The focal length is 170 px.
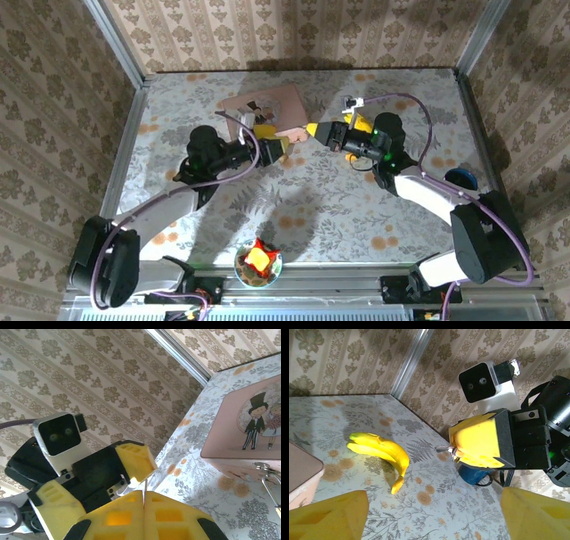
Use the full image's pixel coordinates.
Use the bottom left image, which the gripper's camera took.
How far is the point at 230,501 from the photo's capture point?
0.335 meters

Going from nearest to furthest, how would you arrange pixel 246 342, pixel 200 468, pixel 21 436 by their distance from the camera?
pixel 200 468 < pixel 246 342 < pixel 21 436

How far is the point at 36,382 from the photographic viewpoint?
631 millimetres

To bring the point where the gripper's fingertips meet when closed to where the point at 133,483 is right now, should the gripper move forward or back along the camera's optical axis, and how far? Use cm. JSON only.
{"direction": "forward", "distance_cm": 12.1}

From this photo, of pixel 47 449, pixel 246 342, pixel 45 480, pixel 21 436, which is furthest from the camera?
pixel 21 436

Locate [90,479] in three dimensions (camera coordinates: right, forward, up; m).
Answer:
(-0.063, 0.210, -0.055)

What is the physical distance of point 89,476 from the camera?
0.210 metres

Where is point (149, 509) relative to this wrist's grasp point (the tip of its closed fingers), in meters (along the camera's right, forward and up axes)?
(0.002, -0.024, 0.005)

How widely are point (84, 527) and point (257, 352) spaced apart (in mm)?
663

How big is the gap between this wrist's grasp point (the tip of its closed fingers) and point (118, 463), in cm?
13.7

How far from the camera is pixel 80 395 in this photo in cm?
67.7

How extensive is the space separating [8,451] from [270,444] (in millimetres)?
778

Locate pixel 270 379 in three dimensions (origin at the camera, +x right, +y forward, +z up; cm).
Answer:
(23.9, 31.3, 10.1)

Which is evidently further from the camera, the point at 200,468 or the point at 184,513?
the point at 200,468

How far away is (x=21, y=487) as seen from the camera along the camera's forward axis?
649mm

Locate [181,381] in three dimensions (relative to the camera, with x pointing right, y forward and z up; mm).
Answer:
(182, 782, 241)

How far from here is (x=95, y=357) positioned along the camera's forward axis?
67.4 centimetres

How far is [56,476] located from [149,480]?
43.8 cm

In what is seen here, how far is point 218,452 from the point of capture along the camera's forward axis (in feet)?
1.043

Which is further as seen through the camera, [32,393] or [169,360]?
[169,360]

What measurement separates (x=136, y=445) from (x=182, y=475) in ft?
1.103

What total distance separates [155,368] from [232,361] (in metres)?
0.298

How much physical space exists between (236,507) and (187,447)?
26.6 centimetres

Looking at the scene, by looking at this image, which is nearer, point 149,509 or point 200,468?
point 149,509

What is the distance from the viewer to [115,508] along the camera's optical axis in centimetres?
7.1

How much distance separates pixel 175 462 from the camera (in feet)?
1.878

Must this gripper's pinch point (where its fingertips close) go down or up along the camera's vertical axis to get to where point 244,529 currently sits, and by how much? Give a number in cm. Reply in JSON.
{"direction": "down", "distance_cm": 12.4}
